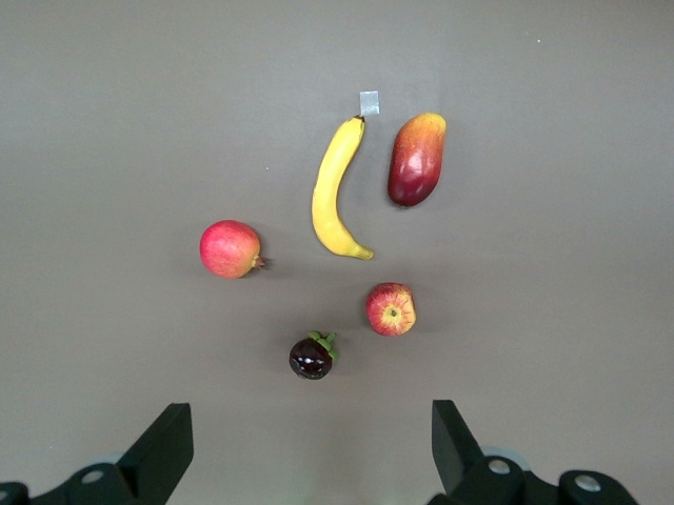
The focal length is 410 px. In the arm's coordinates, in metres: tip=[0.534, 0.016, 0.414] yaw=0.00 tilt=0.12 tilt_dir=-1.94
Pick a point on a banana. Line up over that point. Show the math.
Banana: at (333, 234)
Going straight down, the gripper lands at: (345, 244)
Offset right in the picture ~ -0.015 m
Offset up in the picture ~ 0.015 m
Picture right, in the arm's axes = (cos(yaw), sin(yaw)) = (cos(0.00), sin(0.00)) = (1.000, 0.000)
Picture up, in the arm's axes = (-sin(yaw), cos(yaw)) = (0.000, 1.000)
Move = offset right * picture right + offset up * picture up = -0.015 * (1.000, 0.000) + 0.015 * (0.000, 1.000) = (-0.015, 0.015) m
Goal = tip + move = (0.534, 0.016) + (-0.015, 0.015) = (0.519, 0.031) m
Distance to move = sqrt((-0.015)**2 + 0.015**2) = 0.021 m
Lined up before the move (within 0.02 m)? 0.021 >= 0.02, so no
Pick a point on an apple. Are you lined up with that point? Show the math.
Apple: at (390, 305)
Going straight down, the gripper lands at: (345, 244)
Offset right in the picture ~ 0.058 m
Offset up in the picture ~ -0.076 m
Picture right, in the arm's axes = (cos(yaw), sin(yaw)) = (cos(0.00), sin(0.00)) = (1.000, 0.000)
Picture up, in the arm's axes = (-sin(yaw), cos(yaw)) = (0.000, 1.000)
Move = offset right * picture right + offset up * picture up = 0.058 * (1.000, 0.000) + (-0.076) * (0.000, 1.000) = (0.058, -0.076) m
Goal = tip + move = (0.534, 0.016) + (0.058, -0.076) = (0.592, -0.060) m
Distance to move = sqrt(0.058**2 + (-0.076)**2) = 0.096 m
Lined up (within 0.02 m)? 0.096 >= 0.02, so no
